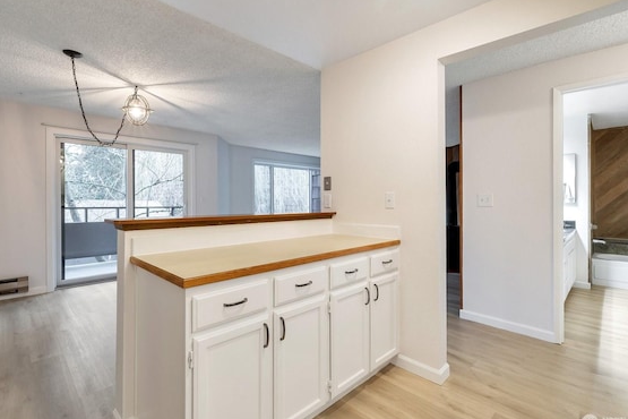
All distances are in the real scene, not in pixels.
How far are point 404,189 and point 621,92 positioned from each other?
3.08 meters

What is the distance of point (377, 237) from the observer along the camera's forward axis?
2.27 metres

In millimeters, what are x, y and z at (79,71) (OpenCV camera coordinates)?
(-2174, -1276, 2700)

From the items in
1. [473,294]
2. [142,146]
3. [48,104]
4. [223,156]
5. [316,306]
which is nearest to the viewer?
[316,306]

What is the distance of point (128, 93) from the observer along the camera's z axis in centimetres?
330

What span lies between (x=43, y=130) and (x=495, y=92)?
5244mm

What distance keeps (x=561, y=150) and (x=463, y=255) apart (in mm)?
1220

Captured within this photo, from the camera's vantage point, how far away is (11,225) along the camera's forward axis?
3591 mm

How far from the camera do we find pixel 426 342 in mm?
2069

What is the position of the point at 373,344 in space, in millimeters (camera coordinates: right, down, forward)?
(370, 843, 1944)

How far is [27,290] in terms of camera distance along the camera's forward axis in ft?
12.2

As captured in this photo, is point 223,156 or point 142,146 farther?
point 223,156

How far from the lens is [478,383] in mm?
2005

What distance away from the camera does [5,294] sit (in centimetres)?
355

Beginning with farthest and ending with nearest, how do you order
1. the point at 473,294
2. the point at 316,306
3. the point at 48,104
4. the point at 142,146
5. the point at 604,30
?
the point at 142,146 → the point at 48,104 → the point at 473,294 → the point at 604,30 → the point at 316,306

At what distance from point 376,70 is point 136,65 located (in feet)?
6.75

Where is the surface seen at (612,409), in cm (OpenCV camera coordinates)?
(164, 109, 177)

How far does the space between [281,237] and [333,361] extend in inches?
34.8

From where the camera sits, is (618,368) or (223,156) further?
(223,156)

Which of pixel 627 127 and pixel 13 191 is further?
pixel 627 127

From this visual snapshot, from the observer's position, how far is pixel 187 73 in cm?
279

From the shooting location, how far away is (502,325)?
2.85 metres

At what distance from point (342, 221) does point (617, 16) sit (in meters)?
2.23
